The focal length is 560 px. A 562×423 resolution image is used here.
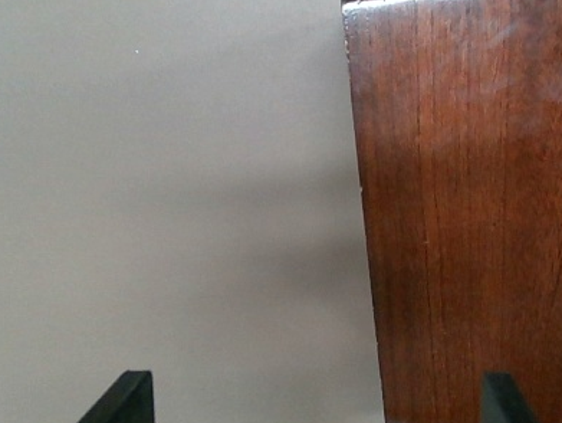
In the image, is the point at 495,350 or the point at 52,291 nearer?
the point at 495,350

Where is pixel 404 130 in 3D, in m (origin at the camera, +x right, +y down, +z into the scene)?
(0.073, -0.048, 0.323)

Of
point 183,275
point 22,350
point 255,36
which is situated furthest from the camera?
point 22,350

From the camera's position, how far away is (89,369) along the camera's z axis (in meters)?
0.643

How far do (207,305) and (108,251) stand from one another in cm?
11.5

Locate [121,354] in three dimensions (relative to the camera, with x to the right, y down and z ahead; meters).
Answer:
(-0.168, 0.152, 0.633)

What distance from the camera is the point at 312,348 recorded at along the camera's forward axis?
1.987 ft

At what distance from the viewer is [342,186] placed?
1.807ft

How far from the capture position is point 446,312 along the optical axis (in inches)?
13.92

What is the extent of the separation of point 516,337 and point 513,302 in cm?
2.5

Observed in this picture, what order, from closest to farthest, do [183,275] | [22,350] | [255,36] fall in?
[255,36] → [183,275] → [22,350]

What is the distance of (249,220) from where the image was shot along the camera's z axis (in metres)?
0.573

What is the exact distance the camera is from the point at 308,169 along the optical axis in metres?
0.550

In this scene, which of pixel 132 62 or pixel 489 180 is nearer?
pixel 489 180

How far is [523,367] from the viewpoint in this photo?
0.359 m

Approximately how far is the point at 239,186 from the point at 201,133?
2.49 inches

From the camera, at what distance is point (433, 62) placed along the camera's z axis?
1.015 ft

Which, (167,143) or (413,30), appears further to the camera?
(167,143)

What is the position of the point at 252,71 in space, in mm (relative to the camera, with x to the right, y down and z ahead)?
(-27, -134, 530)

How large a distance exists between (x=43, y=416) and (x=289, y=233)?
0.350 metres

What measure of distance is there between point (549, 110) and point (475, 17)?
7.1cm

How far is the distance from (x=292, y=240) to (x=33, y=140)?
27.2cm

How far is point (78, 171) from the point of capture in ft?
1.903
